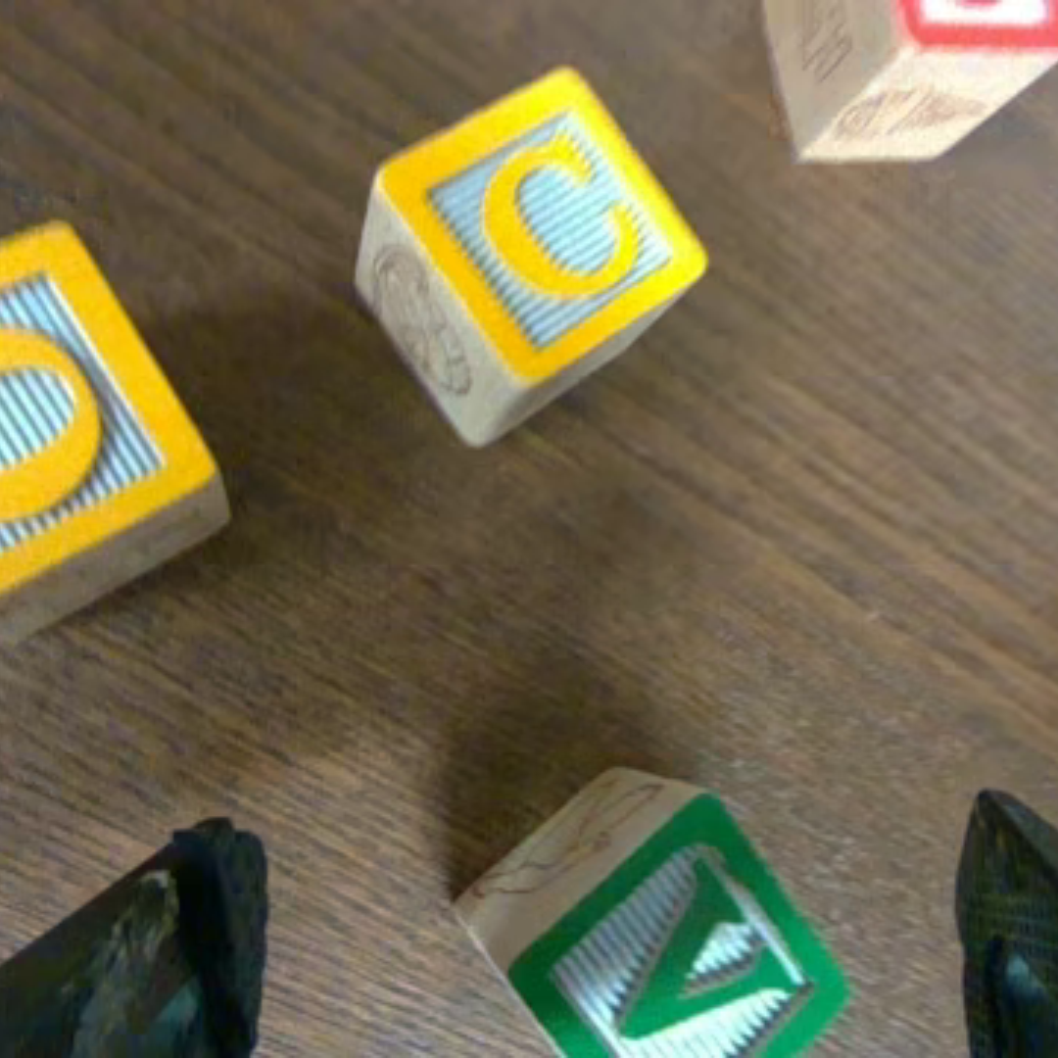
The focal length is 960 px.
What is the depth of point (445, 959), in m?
0.124
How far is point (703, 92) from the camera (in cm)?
15.7
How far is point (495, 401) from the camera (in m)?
0.115
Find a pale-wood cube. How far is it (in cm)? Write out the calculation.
Location: (894, 69)
Edges: (777, 80), (1033, 80)
Span in pixels = 1033 - 777 = 256 px
Physical span: about 3.9 cm
Distance from the camera = focal length * physical span / span in pixels = 960 * 3.9 / 256 = 14.6 cm
